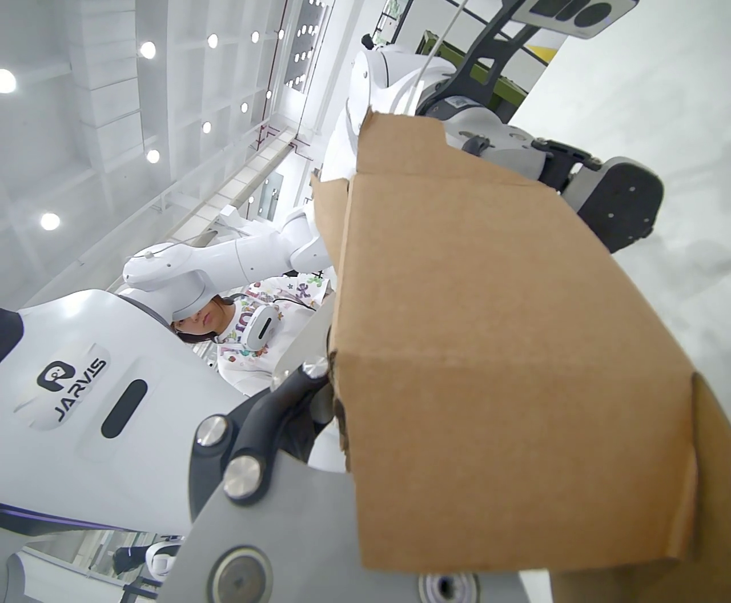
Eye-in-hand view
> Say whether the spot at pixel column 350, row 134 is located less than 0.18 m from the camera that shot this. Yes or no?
No
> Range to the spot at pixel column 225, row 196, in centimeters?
545.1 cm
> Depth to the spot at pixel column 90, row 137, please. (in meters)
3.479 m
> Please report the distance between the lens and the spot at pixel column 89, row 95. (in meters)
3.193 m
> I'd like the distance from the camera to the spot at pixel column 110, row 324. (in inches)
13.2 in
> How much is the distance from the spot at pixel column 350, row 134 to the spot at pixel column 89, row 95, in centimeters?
503.8 cm
